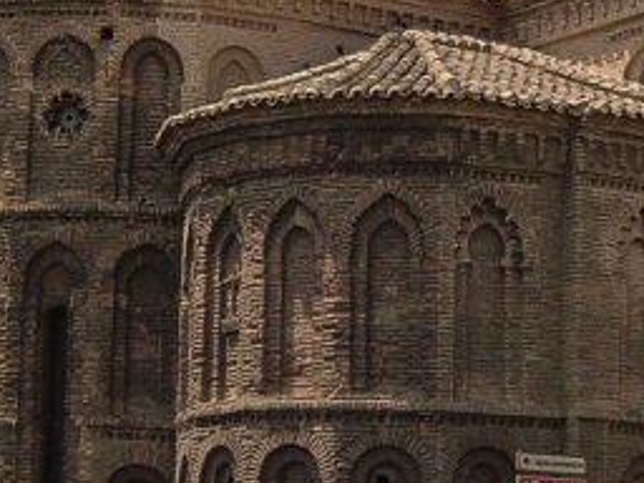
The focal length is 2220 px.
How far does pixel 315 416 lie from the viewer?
24006mm

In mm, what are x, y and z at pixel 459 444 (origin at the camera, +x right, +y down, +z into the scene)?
(1474, 2182, 24031)

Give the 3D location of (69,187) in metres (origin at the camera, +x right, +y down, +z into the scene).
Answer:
(-3.14, -0.67, 27.50)

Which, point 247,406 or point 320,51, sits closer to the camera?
point 247,406

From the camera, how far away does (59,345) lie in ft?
89.9

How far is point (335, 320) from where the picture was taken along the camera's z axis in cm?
2420

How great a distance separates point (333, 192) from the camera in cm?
2452

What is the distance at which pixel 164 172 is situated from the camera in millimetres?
27581

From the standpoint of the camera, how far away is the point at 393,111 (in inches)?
962

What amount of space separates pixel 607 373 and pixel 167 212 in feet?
19.4

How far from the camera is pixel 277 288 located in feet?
80.7

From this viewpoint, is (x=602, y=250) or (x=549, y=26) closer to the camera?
(x=602, y=250)

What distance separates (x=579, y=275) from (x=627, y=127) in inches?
72.0

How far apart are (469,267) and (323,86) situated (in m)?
2.58

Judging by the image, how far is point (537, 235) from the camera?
24868 millimetres

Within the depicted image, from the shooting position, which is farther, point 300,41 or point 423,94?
point 300,41

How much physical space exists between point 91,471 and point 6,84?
16.6 ft

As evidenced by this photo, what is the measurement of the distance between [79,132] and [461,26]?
237 inches

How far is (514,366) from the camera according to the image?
24.5 m

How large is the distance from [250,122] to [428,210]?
2.31m

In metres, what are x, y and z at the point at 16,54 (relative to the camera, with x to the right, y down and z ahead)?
(-3.85, -2.36, 27.81)
